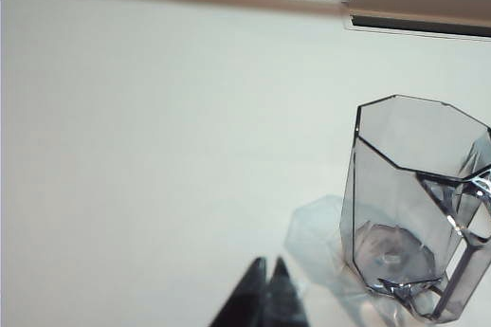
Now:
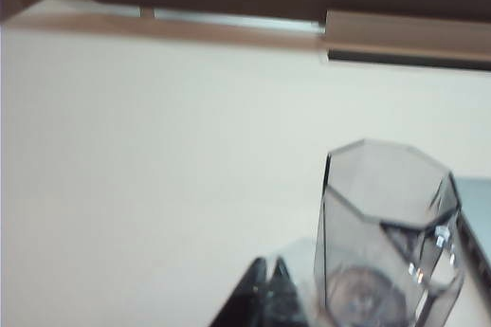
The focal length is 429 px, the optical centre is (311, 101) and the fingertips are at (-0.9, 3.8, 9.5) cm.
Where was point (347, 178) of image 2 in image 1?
[378, 131]
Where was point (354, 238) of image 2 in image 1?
[384, 192]
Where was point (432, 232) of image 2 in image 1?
[470, 186]
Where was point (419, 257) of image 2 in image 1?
[456, 210]
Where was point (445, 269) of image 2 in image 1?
[484, 223]
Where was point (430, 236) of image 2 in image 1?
[468, 190]
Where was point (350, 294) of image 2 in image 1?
[377, 250]
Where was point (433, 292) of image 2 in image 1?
[472, 243]
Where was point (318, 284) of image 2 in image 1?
[344, 240]
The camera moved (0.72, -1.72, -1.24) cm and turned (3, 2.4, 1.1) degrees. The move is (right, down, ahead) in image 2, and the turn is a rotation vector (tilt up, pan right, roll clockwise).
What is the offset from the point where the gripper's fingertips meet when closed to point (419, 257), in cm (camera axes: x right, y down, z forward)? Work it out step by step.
Same point in image 1: (456, 210)
Lens distortion: small
Without the rotation = (456, 210) rotated by (-3, -2.4, -1.1) degrees = (440, 230)
Disparity in y = 230 − 257 = -27 px
Pixels from centre = 230 − 101 = 129 px
Depth = (focal length × move down − pixels from centre × move ahead) / disparity = (429 × (-1.72) − 129 × (-1.24)) / (-27) = (-737.88 − (-159.96)) / (-27) = -577.92 / (-27) = 21.4 cm
Right of the camera = (x − centre x) × depth / focal length = (419 − 311) × 21.4 / 429 = 5.4 cm
Down from the camera = (y − centre y) × depth / focal length = (257 − 101) × 21.4 / 429 = 7.8 cm
Offset = (right, down, depth) − fingertips = (5.4, 7.8, 21.4) − (-0.9, 3.8, 9.5) = (6.3, 4.0, 11.9) cm
If I closed now, would that point be between the fingertips? no
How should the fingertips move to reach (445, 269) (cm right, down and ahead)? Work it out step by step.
Same point in image 1: (484, 223)
Lens distortion: small
Without the rotation = (484, 223) rotated by (-3, -2.4, -1.1) degrees = (469, 242)
Disparity in y = 242 − 269 = -27 px
Pixels from centre = 242 − 101 = 141 px
Depth = (focal length × move down − pixels from centre × move ahead) / disparity = (429 × (-1.72) − 141 × (-1.24)) / (-27) = (-737.88 − (-174.84)) / (-27) = -563.04 / (-27) = 20.9 cm
Right of the camera = (x − centre x) × depth / focal length = (445 − 311) × 20.9 / 429 = 6.5 cm
Down from the camera = (y − centre y) × depth / focal length = (269 − 101) × 20.9 / 429 = 8.2 cm
Offset = (right, down, depth) − fingertips = (6.5, 8.2, 20.9) − (-0.9, 3.8, 9.5) = (7.4, 4.4, 11.4) cm
If I closed now, would that point be between the fingertips? no
